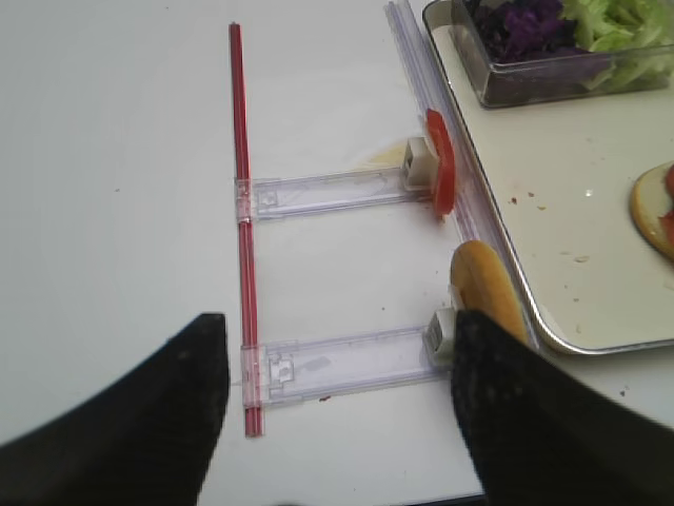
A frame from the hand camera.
How close are the fingertips to the tomato slice at (442, 174), distance-wise (centimeters)? -> 25.2 cm
